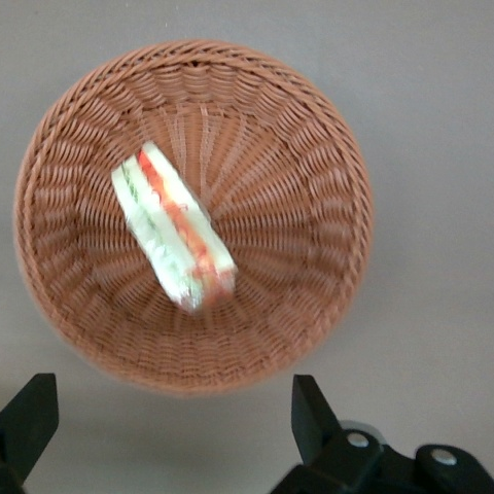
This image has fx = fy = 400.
So, are my fingers currently right of the basket @ (308, 175)?
(1) Yes (2) No
2
To place the basket @ (308, 175) at the sandwich, which direction across the image would it travel, left or right?
(1) right (2) left
2
